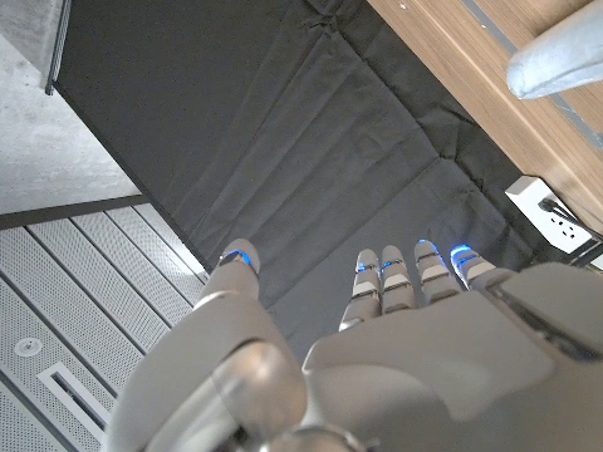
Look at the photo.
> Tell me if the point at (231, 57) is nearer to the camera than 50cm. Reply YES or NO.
NO
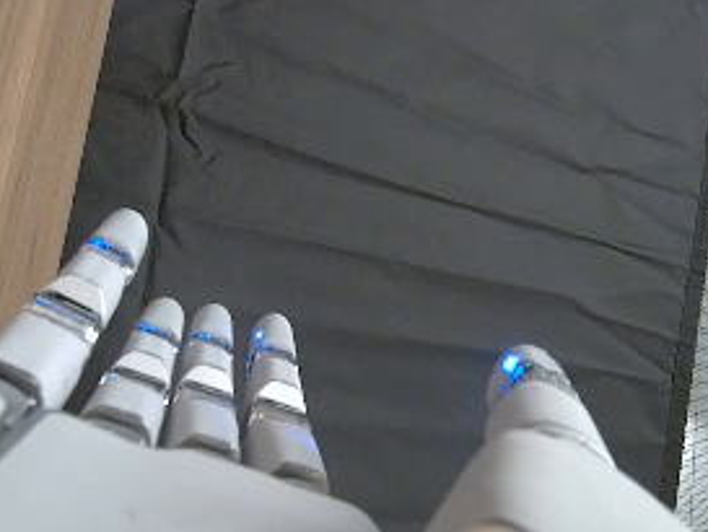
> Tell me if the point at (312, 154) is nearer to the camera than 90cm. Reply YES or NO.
YES
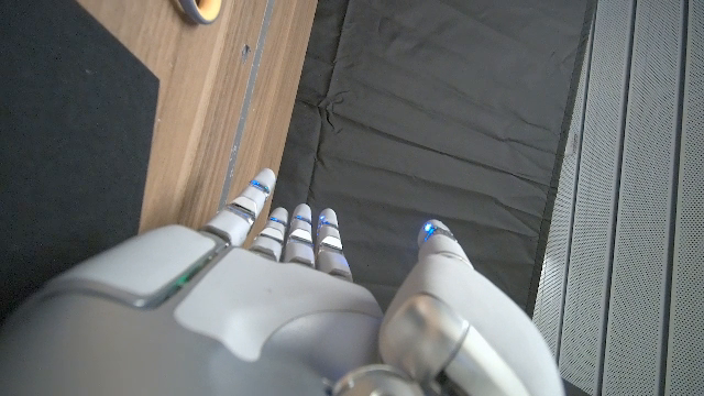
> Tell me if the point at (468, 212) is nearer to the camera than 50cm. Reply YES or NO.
NO
